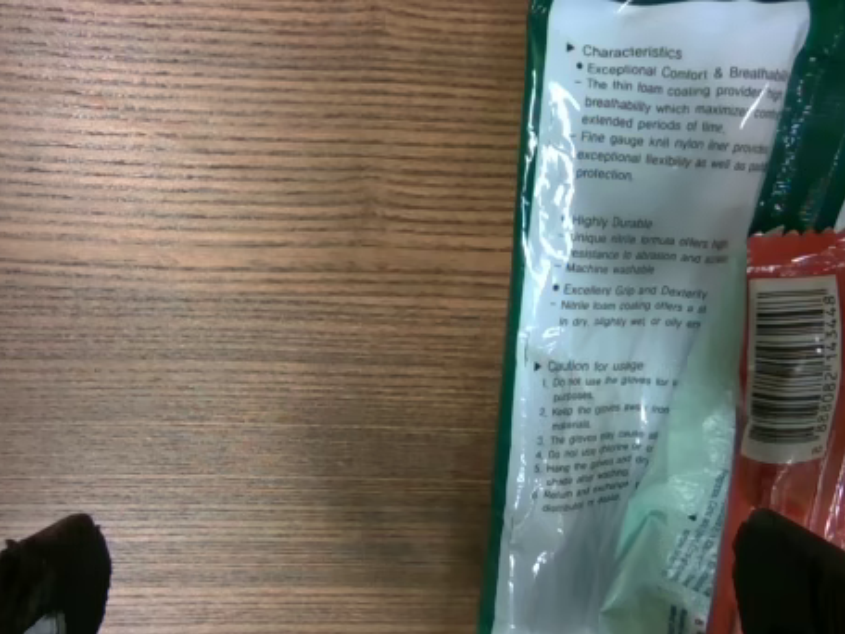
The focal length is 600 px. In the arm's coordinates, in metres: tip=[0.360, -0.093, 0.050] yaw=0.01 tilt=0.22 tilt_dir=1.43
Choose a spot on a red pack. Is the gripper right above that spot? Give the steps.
Red pack: at (821, 316)
Where the gripper would land: (411, 411)
Gap right in the image ≈ 0.066 m
Gap up in the image ≈ 0.036 m
Image right, in the arm's axes = (cos(yaw), sin(yaw)) = (cos(0.01), sin(0.01)) = (1.000, 0.010)
Image up, in the arm's axes = (-sin(yaw), cos(yaw)) = (-0.010, 1.000)
Move = gap right × image right + gap up × image up = 0.066 × (1.000, 0.010) + 0.036 × (-0.010, 1.000) = (0.066, 0.037) m
Target = tip + move = (0.360, -0.093) + (0.066, 0.037) = (0.426, -0.056) m
Distance to move = √(0.066² + 0.037²) = 0.076 m
Lined up (within 0.02 m)? 0.076 ≥ 0.02, so no
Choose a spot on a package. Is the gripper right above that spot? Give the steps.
Package: at (653, 101)
Where the gripper would land: (411, 411)
Gap right in the image ≈ 0.049 m
Gap up in the image ≈ 0.075 m
Image right, in the arm's axes = (cos(yaw), sin(yaw)) = (cos(0.01), sin(0.01)) = (1.000, 0.010)
Image up, in the arm's axes = (-sin(yaw), cos(yaw)) = (-0.010, 1.000)
Move = gap right × image right + gap up × image up = 0.049 × (1.000, 0.010) + 0.075 × (-0.010, 1.000) = (0.048, 0.075) m
Target = tip + move = (0.360, -0.093) + (0.048, 0.075) = (0.408, -0.018) m
Distance to move = √(0.048² + 0.075²) = 0.089 m
Lined up (within 0.02 m)? 0.089 ≥ 0.02, so no
